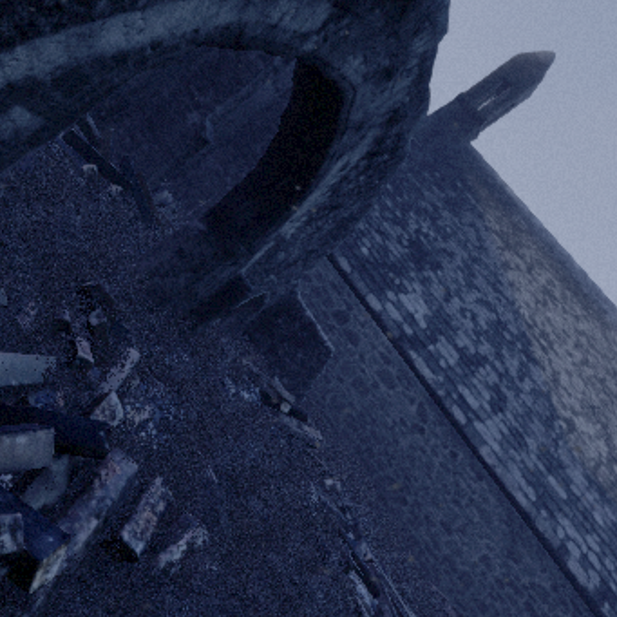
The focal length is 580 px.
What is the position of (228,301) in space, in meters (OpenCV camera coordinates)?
(-1.18, -0.14, 8.35)

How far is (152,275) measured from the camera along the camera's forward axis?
25.3 ft

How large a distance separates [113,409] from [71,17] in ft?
9.42

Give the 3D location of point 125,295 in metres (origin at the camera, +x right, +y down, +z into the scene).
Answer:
(-2.41, -0.18, 7.39)

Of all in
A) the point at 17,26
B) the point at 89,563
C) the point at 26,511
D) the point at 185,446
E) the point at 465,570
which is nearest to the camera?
the point at 17,26

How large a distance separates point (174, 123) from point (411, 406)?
845 cm

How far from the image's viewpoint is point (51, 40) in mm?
2687

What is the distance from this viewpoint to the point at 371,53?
5.01 metres

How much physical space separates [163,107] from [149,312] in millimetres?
5344

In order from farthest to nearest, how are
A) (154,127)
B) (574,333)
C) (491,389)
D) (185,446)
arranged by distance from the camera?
(574,333)
(491,389)
(154,127)
(185,446)

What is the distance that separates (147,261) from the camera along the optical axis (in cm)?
779

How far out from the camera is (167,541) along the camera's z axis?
4.40m

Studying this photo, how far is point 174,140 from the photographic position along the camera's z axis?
10982 mm

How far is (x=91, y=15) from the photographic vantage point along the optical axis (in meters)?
2.71

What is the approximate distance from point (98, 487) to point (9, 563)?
3.82 feet

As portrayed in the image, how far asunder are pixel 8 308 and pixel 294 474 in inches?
220

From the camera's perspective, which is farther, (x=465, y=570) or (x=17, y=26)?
(x=465, y=570)

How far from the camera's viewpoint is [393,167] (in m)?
8.56

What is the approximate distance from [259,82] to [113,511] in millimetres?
9410

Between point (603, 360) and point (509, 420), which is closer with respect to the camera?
point (509, 420)

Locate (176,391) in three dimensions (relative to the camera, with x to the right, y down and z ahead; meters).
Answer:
(-1.64, 0.98, 7.12)

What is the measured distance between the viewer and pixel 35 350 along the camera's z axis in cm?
432
